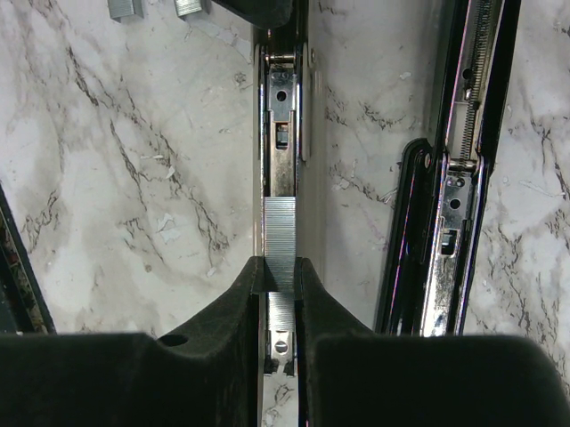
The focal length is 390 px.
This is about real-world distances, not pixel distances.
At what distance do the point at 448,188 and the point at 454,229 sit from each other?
0.02 meters

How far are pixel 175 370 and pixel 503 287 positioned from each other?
17.7cm

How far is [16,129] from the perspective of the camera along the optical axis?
207 mm

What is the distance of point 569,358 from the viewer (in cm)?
17.9

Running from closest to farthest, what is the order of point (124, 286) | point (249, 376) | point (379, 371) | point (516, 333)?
point (379, 371)
point (249, 376)
point (516, 333)
point (124, 286)

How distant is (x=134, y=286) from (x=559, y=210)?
0.21 m

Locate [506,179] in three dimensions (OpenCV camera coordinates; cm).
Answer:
(9.9, -1.5, 16.9)

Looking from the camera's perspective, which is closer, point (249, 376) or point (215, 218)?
point (249, 376)

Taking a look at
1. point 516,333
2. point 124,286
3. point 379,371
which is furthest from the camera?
point 124,286

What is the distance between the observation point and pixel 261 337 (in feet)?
0.38

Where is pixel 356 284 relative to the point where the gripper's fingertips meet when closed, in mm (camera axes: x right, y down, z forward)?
(36, 15, 41)

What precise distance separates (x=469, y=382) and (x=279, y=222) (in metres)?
0.12

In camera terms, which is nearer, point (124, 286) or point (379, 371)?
point (379, 371)

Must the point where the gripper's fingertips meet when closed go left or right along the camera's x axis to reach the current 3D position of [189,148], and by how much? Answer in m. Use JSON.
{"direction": "left", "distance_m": 0.047}

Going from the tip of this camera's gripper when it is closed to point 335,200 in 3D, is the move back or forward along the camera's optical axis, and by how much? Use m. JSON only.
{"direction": "forward", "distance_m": 0.035}

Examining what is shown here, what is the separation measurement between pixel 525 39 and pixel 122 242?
21.4 cm

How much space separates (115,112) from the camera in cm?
19.6

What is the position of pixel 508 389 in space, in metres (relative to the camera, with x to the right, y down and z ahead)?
(0.018, 0.014, 0.030)

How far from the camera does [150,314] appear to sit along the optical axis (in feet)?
0.70

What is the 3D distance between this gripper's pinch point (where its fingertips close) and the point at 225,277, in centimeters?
6.3

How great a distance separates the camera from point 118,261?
0.694 ft

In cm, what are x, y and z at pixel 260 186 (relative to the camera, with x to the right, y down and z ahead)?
(-1.0, -1.1, 15.9)

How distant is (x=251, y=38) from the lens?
0.582ft

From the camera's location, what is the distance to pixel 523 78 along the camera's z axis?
161mm

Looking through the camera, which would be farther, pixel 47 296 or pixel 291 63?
pixel 47 296

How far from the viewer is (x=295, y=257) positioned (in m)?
0.15

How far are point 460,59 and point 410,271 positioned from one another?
87 millimetres
